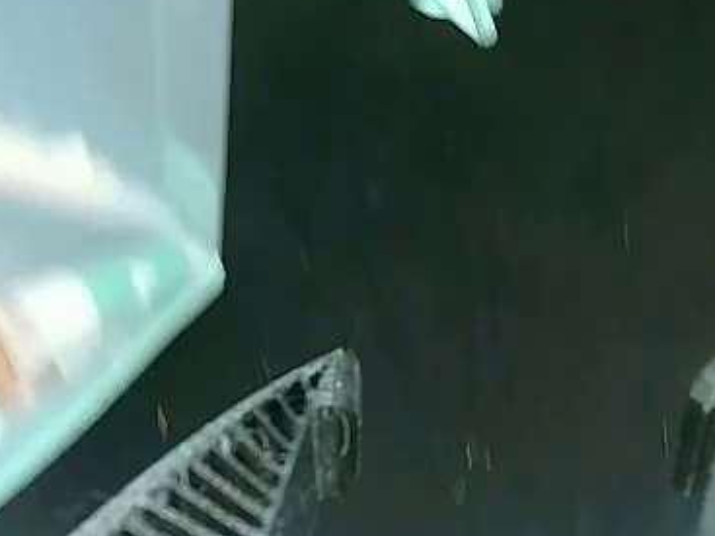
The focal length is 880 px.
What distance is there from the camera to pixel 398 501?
0.323m

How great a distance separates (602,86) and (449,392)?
13.9 cm

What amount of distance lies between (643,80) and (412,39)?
0.317 feet

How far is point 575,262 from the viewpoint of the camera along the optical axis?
33.6cm

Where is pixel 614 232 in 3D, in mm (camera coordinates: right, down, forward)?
(101, -14, 337)

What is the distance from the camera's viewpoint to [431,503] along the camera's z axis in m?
0.322

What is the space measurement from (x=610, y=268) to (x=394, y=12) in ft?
0.455

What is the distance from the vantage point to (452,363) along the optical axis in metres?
0.331

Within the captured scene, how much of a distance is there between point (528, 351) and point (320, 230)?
94 millimetres

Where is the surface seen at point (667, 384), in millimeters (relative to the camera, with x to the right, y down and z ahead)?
(116, 44, 324)

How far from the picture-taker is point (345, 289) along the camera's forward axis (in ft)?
1.118

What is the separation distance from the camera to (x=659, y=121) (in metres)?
0.346

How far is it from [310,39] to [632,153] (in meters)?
0.140

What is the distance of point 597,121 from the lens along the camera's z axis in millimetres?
348

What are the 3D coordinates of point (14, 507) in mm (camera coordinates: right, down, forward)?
(-125, 88, 333)

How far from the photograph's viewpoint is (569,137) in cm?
34.7

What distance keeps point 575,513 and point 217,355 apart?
14.6 cm

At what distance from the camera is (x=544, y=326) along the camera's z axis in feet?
1.088
